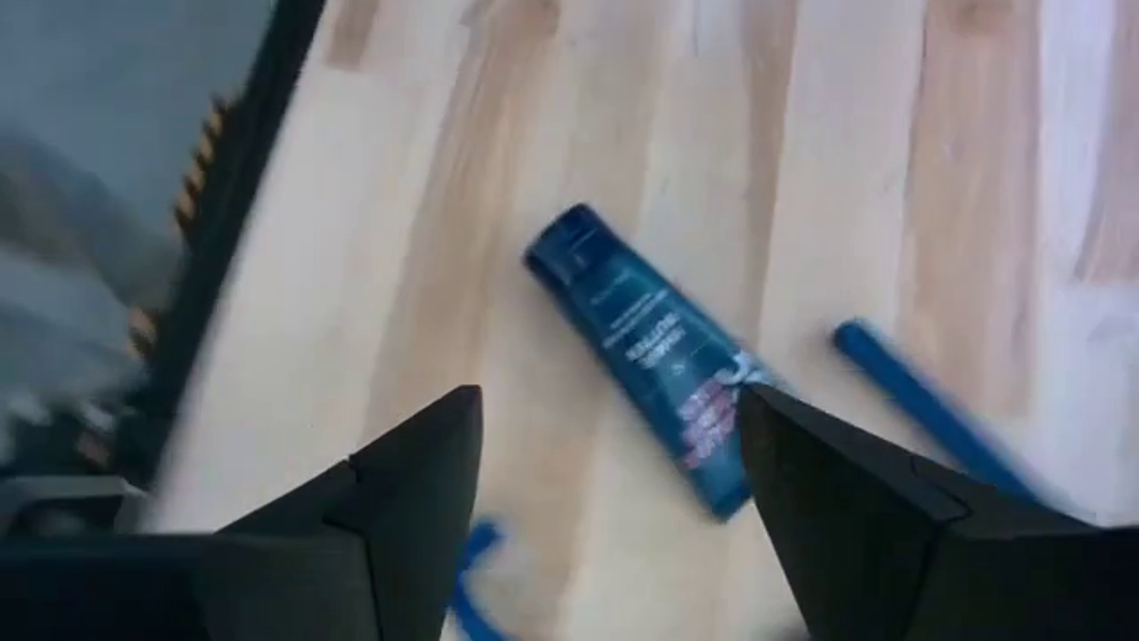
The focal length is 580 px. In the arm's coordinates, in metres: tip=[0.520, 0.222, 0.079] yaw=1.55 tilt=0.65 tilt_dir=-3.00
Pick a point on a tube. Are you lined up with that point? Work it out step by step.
Tube: pixel (652, 357)
Going straight down, the gripper lands at: (631, 446)
Error right in the image ≈ 0.007 m
Error up in the image ≈ 0.026 m
Image right, in the arm's axes = (cos(yaw), sin(yaw)) = (cos(1.55), sin(1.55)) = (0.021, 1.000)
Image up, in the arm's axes = (-sin(yaw), cos(yaw)) = (-1.000, 0.021)
Move = error right * image right + error up * image up = 0.007 * (0.021, 1.000) + 0.026 * (-1.000, 0.021) = (-0.026, 0.008) m
Goal = tip + move = (0.520, 0.222) + (-0.026, 0.008) = (0.494, 0.230) m
Distance to move = sqrt((-0.026)^2 + 0.008^2) = 0.027 m
Lined up (within 0.02 m)? 0.027 >= 0.02, so no
